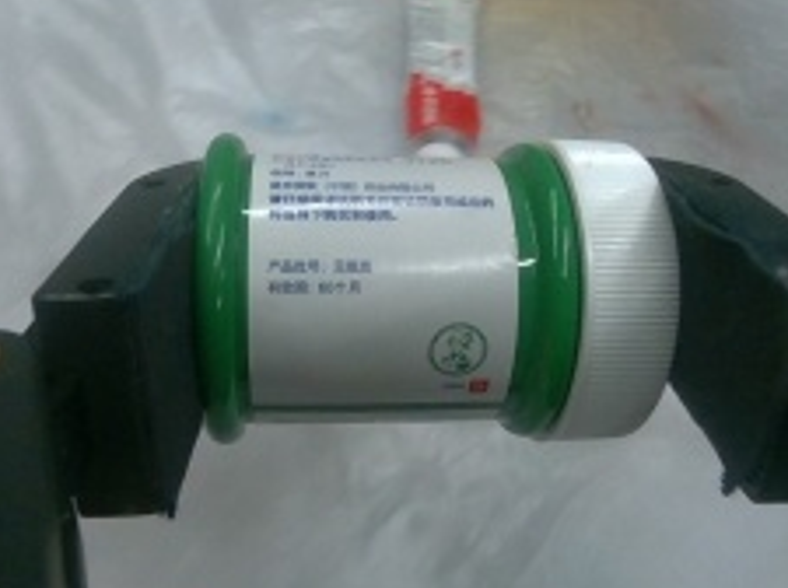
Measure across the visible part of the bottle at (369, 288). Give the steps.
Actual size ≈ 5.8 cm
Edges: (197, 288), (677, 288)
Apparent size = 677 - 197 = 480 px
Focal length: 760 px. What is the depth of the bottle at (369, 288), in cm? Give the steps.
Depth = focal length × actual size / apparent size = 760 × 5.8 / 480 = 9.2 cm
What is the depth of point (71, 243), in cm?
20.7
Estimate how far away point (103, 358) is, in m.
0.074
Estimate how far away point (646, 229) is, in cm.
9.4
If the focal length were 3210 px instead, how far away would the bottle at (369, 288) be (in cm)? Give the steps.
Depth = focal length × actual size / apparent size = 3210 × 5.8 / 480 = 38.8 cm
